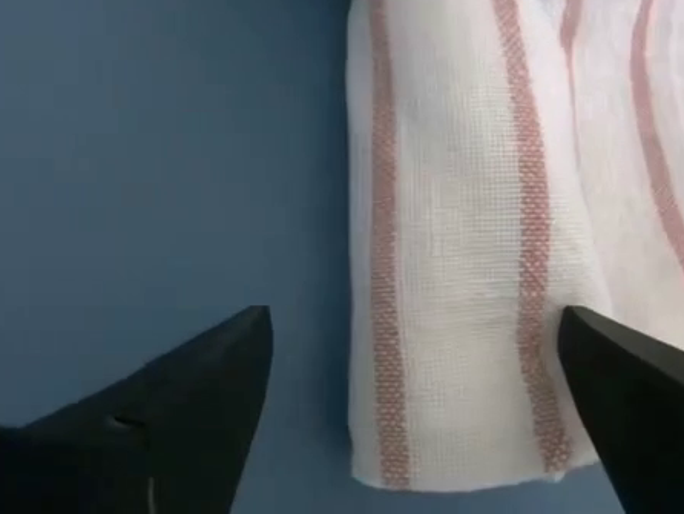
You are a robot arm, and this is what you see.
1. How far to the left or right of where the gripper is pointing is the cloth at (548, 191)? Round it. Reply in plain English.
The lateral shift required before the jaws line up with the cloth at (548, 191) is 3cm to the right.
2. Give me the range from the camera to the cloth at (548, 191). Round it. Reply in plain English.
From the lens, the cloth at (548, 191) is about 11cm away.
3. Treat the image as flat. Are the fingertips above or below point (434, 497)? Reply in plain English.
The fingertips appear above point (434, 497) in the image.
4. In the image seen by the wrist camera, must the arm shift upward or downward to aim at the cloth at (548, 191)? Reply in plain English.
Seen from the hand camera, aiming at the cloth at (548, 191) calls for a shift up.
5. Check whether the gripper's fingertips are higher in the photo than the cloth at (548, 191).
No.
